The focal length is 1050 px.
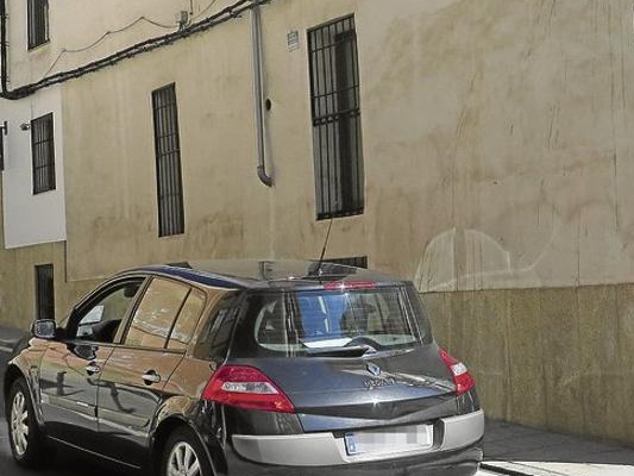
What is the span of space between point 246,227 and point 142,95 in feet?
10.8

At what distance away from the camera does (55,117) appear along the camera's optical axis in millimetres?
17210

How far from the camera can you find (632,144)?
825cm

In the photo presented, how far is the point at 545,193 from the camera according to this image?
29.7ft

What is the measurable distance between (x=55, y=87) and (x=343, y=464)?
42.7 feet

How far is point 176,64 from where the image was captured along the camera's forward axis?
14369 millimetres

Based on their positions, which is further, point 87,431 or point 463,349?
point 463,349

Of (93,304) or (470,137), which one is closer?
(93,304)

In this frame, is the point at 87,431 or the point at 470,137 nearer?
the point at 87,431

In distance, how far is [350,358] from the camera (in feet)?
19.0

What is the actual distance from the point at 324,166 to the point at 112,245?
5.08m

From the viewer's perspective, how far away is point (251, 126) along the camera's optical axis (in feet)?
42.3

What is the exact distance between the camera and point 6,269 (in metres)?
18.6

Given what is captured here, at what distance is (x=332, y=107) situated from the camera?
38.9 ft

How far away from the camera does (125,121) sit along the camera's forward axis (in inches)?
611

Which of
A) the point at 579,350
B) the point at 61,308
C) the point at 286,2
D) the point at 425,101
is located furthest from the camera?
the point at 61,308

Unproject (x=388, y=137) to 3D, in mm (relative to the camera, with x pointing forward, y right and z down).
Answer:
(10774, 725, -1024)

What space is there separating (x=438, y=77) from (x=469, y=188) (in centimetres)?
113

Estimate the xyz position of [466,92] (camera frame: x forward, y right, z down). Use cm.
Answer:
(979, 138, -134)

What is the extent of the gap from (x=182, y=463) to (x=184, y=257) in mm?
8567

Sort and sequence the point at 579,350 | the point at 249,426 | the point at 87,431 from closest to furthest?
the point at 249,426
the point at 87,431
the point at 579,350

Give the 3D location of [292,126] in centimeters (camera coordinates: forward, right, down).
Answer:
(1220, -29, -129)

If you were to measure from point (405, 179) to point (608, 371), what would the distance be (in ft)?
10.1
